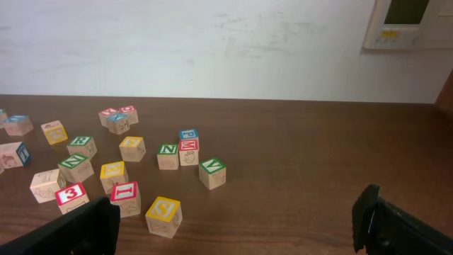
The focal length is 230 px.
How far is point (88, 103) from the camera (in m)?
0.592
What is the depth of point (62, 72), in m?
0.597
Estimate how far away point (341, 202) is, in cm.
31.7
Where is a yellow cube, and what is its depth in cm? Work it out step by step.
Pixel: (54, 130)
Edge pixels: (51, 123), (58, 142)
Apparent span = sqrt((58 - 51)^2 + (142 - 123)^2) = 20 px
Real span: about 3.8 cm
Depth = focal length * real span / apparent span = 230 * 3.8 / 20 = 43.7 cm
